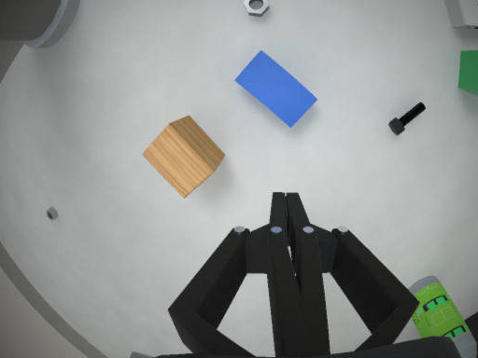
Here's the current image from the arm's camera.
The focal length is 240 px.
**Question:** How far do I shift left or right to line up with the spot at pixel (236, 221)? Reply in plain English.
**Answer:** Centering the tool tip on the spot at pixel (236, 221) calls for a sideways translation of 3.8 cm to the left.

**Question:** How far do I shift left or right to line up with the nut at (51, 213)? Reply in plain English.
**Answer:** Centering the tool tip on the nut at (51, 213) calls for a sideways translation of 28.2 cm to the left.

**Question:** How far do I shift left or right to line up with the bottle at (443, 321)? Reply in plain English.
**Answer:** Centering the tool tip on the bottle at (443, 321) calls for a sideways translation of 19.1 cm to the right.

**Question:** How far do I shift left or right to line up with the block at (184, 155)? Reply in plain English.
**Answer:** Centering the tool tip on the block at (184, 155) calls for a sideways translation of 6.4 cm to the left.

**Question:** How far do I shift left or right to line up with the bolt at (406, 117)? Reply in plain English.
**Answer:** Centering the tool tip on the bolt at (406, 117) calls for a sideways translation of 10.1 cm to the right.

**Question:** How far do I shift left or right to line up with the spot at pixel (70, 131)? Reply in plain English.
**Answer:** Centering the tool tip on the spot at pixel (70, 131) calls for a sideways translation of 21.1 cm to the left.

